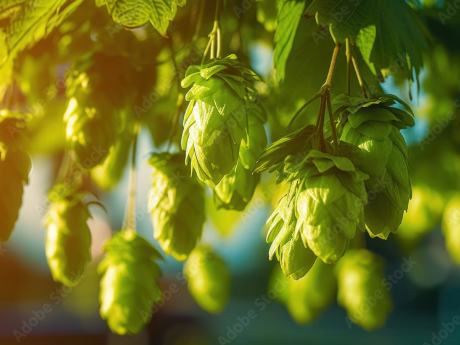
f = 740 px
the hop cone at <380, 159> depth:
270 millimeters
real length of the hop cone at <380, 159>:
52 millimeters
